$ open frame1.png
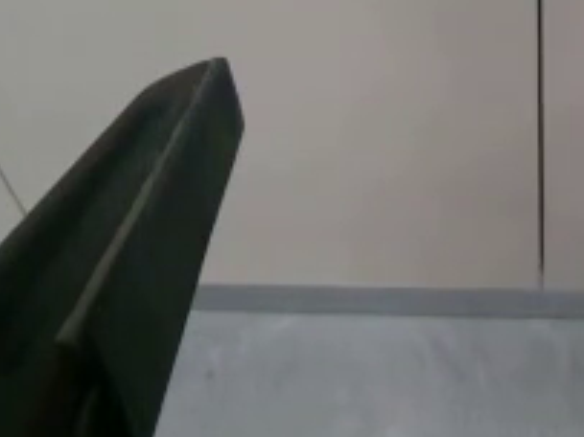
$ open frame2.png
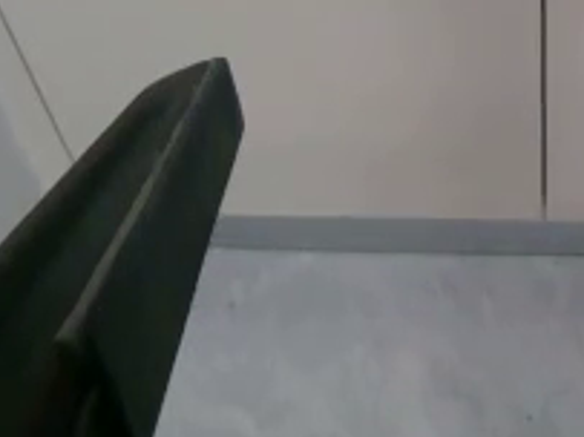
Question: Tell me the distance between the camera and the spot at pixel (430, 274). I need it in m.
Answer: 1.02 m

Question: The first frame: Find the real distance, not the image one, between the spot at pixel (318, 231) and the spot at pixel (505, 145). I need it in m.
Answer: 0.19 m

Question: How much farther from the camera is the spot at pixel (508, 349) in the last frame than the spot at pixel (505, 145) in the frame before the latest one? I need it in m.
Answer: 0.25 m

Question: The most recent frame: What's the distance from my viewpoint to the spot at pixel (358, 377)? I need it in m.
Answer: 0.96 m

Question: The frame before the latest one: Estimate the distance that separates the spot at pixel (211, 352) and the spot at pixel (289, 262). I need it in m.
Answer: 0.22 m

